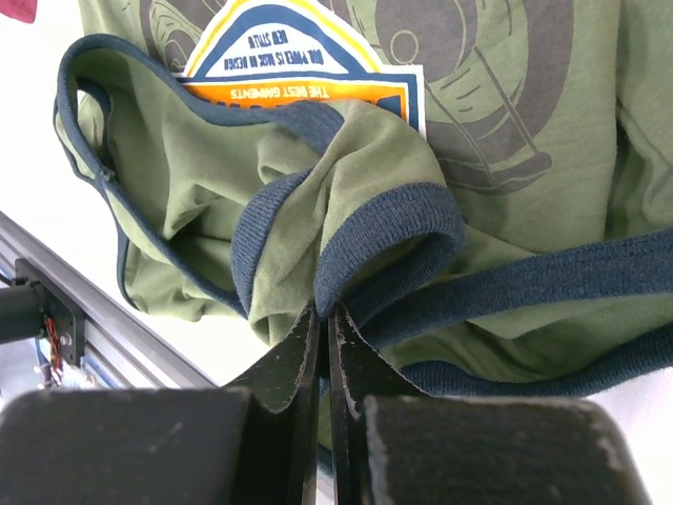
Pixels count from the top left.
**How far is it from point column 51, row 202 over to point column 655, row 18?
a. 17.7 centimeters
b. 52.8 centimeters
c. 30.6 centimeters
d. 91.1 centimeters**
b

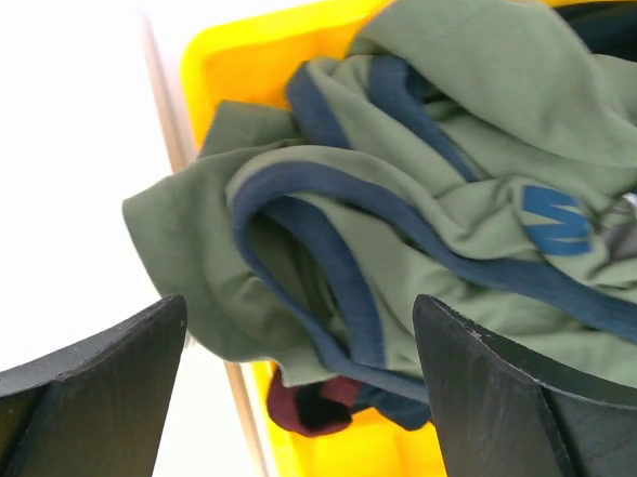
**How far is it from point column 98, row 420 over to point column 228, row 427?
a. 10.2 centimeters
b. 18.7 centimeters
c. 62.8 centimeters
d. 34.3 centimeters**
b

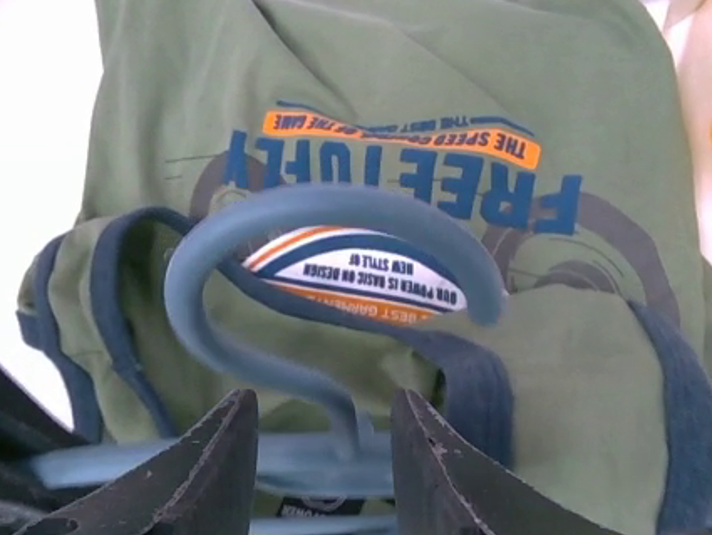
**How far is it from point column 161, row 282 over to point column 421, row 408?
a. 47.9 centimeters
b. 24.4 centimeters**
b

